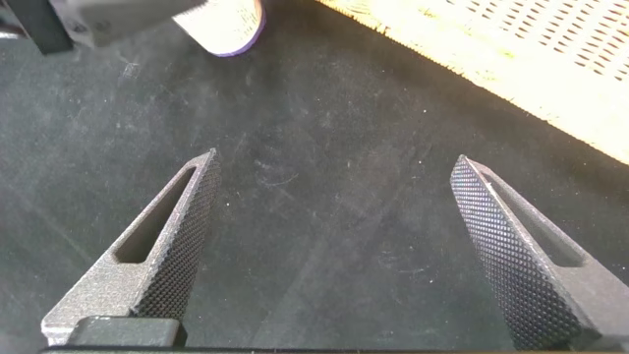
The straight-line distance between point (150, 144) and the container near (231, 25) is 13 centimeters.
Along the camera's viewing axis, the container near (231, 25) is 24 centimeters out.
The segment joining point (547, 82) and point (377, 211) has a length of 14 centimeters.
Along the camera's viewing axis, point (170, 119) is 29 centimeters out.
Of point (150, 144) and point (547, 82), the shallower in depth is point (547, 82).
